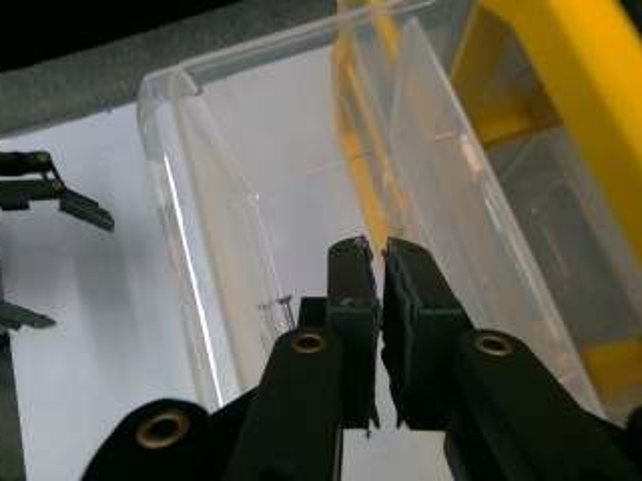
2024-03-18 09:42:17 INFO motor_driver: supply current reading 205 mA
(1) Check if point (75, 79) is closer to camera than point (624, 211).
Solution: No.
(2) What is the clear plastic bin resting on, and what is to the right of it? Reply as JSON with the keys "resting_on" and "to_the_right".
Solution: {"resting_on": "a white surface", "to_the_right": "a yellow frame"}
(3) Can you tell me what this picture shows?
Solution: A black robotic gripper reaches over a clear plastic container holding a little metal hardware, with yellow plastic parts to the right and part of another dark gripper at the left.
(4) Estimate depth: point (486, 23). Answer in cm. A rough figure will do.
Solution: ~13 centimeters.
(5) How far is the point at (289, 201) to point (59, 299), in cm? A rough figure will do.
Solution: ~23 centimeters.
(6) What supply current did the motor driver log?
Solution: The motor driver logged a supply current of 205 mA.
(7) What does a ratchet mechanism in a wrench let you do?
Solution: It lets you keep turning a fastener in one direction by swinging the handle back and forth without lifting the wrench off.
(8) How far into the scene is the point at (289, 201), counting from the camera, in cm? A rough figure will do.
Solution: ~43 centimeters.
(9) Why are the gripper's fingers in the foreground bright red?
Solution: They aren't red; the gripper's fingers are black.
